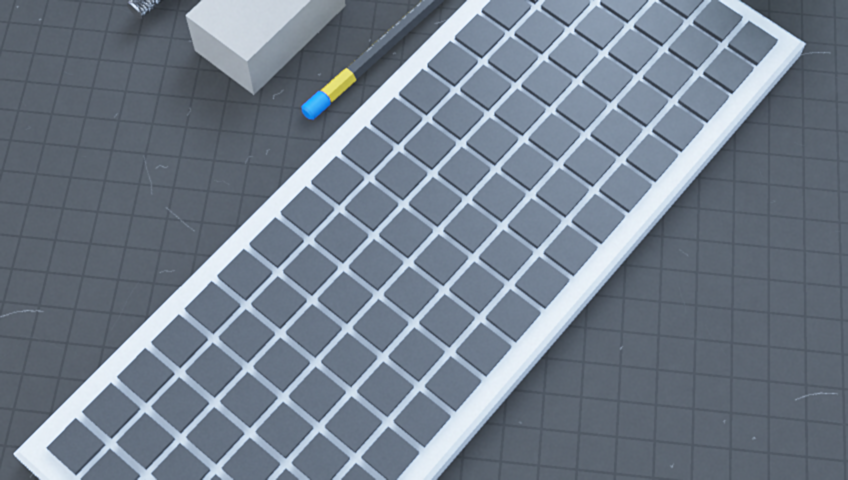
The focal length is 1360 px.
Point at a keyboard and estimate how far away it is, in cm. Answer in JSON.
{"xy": [425, 248], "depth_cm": 56.2}
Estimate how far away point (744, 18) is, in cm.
61.5
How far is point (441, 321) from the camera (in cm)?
54.9
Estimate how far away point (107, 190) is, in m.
0.592
